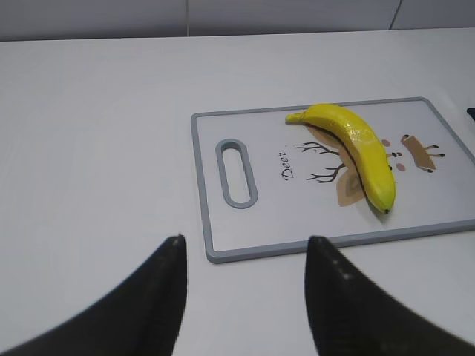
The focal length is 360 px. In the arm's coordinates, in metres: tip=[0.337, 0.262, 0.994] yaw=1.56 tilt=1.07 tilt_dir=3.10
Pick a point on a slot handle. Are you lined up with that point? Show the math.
Slot handle: at (236, 170)
Where the gripper would land if lowered vertically: below the picture
Offset right in the picture ≈ 0.005 m
Offset up in the picture ≈ 0.236 m
Picture right, in the arm's axes = (cos(yaw), sin(yaw)) = (cos(1.56), sin(1.56)) = (0.011, 1.000)
Picture up, in the arm's axes = (-sin(yaw), cos(yaw)) = (-1.000, 0.011)
Move = offset right × picture right + offset up × picture up = 0.005 × (0.011, 1.000) + 0.236 × (-1.000, 0.011) = (-0.236, 0.008) m
Goal = tip + move = (0.337, 0.262) + (-0.236, 0.008) = (0.101, 0.270) m
Length of the move = √((-0.236)² + 0.008²) = 0.236 m
Lined up (within 0.02 m)? 0.236 ≥ 0.02, so no
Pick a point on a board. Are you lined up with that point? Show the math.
Board: at (204, 186)
Where the gripper would land if lowered vertically: below the picture
Offset right in the picture ≈ -0.032 m
Offset up in the picture ≈ 0.208 m
Picture right, in the arm's axes = (cos(yaw), sin(yaw)) = (cos(1.56), sin(1.56)) = (0.011, 1.000)
Picture up, in the arm's axes = (-sin(yaw), cos(yaw)) = (-1.000, 0.011)
Move = offset right × picture right + offset up × picture up = -0.032 × (0.011, 1.000) + 0.208 × (-1.000, 0.011) = (-0.208, -0.030) m
Goal = tip + move = (0.337, 0.262) + (-0.208, -0.030) = (0.129, 0.232) m
Length of the move = √((-0.208)² + (-0.030)²) = 0.210 m
Lined up (within 0.02 m)? 0.210 ≥ 0.02, so no
